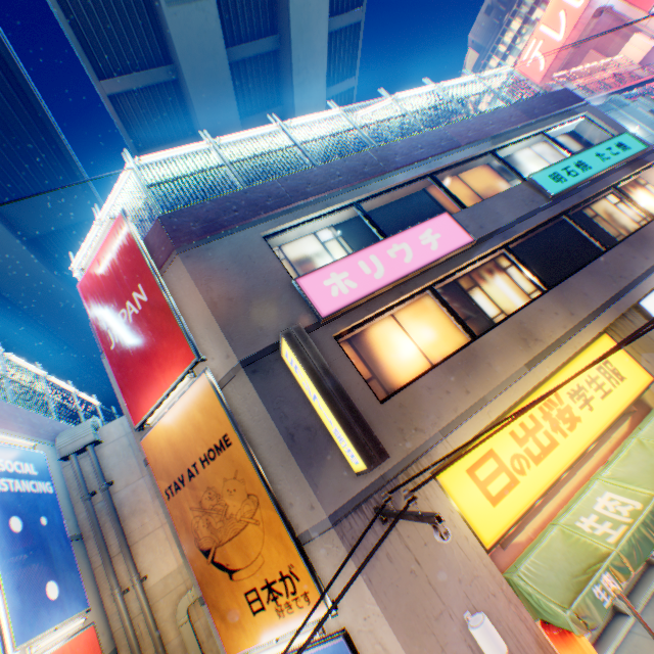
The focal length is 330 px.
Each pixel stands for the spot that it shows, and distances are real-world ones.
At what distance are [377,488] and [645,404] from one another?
20.9 feet

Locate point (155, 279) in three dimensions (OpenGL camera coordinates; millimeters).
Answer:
(-3658, 1015, -6988)

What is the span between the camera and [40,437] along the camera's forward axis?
9875mm

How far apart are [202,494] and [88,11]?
17.9 m

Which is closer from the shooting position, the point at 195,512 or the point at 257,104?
the point at 195,512

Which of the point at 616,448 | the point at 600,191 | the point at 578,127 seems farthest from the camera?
the point at 578,127

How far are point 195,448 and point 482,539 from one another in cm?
527

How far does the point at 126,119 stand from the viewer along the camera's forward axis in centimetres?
1603

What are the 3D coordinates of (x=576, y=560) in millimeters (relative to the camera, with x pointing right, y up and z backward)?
(3782, -3534, -4949)

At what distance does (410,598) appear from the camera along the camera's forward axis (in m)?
4.73

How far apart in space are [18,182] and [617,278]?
82.5 ft

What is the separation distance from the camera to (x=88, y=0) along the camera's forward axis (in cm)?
1232

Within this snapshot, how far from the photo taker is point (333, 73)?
20.1m

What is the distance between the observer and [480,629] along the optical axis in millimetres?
4320

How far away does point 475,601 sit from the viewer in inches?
189

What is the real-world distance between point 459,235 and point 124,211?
8091 mm

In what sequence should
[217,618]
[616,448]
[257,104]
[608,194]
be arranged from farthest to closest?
1. [257,104]
2. [608,194]
3. [616,448]
4. [217,618]

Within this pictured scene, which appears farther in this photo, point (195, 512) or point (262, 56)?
point (262, 56)

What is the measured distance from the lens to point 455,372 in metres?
6.52

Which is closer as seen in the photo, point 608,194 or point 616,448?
point 616,448

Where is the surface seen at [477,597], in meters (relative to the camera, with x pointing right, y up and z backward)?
(2.23, -4.00, -4.84)

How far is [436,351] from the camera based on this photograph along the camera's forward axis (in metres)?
7.41

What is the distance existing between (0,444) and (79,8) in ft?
51.2
